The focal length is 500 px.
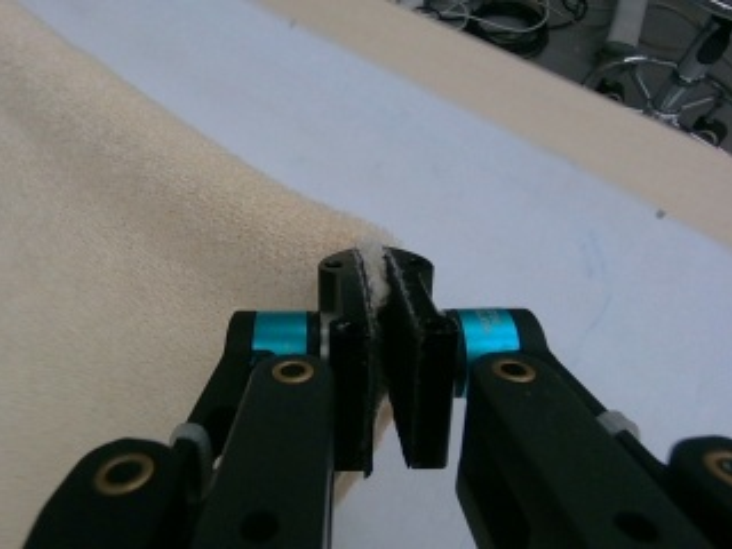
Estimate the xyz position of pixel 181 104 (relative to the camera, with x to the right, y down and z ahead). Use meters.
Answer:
(-0.082, -0.075, 0.213)

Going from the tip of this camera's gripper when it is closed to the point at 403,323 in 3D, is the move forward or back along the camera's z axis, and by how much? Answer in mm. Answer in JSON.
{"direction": "back", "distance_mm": 25}

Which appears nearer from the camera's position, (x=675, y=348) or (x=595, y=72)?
(x=675, y=348)

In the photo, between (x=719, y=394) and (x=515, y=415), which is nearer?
(x=515, y=415)

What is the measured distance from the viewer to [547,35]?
131.5cm

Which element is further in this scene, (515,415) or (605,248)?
(605,248)

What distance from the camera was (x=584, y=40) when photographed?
4.321 feet

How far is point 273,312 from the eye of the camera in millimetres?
87

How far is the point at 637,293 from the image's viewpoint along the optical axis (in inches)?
7.14

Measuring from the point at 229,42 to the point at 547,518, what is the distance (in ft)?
0.81

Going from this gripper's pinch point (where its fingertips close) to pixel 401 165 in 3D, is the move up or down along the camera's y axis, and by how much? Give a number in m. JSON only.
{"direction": "up", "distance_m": 0.050}

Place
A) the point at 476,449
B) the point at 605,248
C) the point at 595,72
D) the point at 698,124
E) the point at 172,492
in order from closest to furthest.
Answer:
1. the point at 172,492
2. the point at 476,449
3. the point at 605,248
4. the point at 698,124
5. the point at 595,72

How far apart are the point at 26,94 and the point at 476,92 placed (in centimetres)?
19.2

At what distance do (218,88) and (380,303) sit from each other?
6.56 inches

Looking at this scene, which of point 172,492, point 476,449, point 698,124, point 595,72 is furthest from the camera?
point 595,72

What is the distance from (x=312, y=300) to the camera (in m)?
0.14

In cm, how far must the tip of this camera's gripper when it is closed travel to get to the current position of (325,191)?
9.1

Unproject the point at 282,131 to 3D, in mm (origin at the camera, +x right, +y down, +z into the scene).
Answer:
(-36, -61, 208)

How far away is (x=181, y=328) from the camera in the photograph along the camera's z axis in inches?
6.09

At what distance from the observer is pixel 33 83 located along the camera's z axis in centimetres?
18.4

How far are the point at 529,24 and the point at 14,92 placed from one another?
1.40m

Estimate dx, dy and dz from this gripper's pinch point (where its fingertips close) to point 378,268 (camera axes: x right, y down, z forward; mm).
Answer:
(5, -8, 3)

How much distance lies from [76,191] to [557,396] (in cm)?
17.5

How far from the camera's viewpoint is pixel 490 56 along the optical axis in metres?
0.25

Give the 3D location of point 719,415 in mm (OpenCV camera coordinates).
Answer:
(107, 43, 161)

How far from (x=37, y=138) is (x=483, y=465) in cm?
19.7

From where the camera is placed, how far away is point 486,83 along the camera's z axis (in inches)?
9.32
